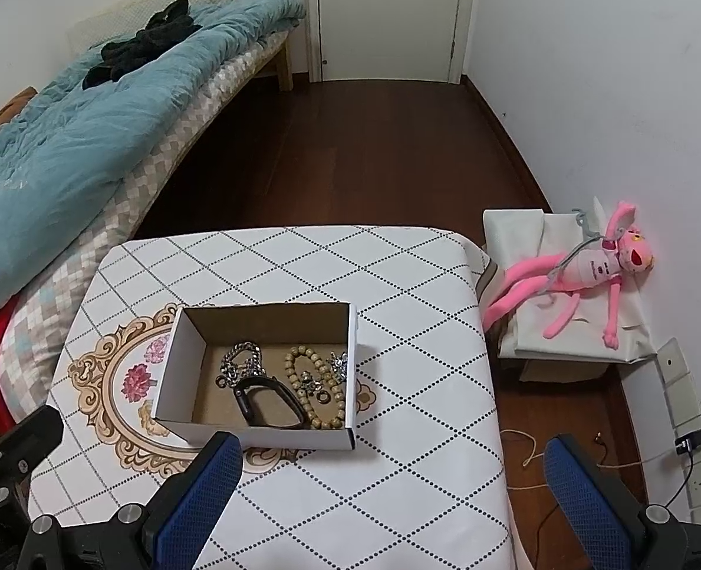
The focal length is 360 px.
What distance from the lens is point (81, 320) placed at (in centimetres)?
42.5

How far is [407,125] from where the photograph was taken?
5.212ft

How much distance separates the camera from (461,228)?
114.2 centimetres

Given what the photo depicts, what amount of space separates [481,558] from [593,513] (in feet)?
0.838

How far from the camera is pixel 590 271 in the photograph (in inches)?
25.86

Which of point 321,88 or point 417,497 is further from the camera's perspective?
point 321,88

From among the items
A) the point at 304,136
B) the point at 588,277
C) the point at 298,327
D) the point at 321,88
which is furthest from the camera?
the point at 321,88

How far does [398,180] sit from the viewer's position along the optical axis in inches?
51.29

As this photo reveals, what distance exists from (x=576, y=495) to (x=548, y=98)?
1.305 metres

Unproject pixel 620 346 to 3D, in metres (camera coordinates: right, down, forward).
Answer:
(0.568, 0.114, 0.607)

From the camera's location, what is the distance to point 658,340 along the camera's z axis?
54.6 cm

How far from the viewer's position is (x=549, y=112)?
0.994 m

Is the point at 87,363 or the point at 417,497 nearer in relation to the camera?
the point at 417,497

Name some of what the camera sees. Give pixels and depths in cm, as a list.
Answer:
- pink plush toy [584,279]: 67.3 cm

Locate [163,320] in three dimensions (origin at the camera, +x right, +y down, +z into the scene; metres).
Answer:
(-0.237, 0.038, 0.415)

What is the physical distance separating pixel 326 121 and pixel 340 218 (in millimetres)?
740

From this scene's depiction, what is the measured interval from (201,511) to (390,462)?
0.260 meters

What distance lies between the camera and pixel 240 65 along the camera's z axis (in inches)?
43.60
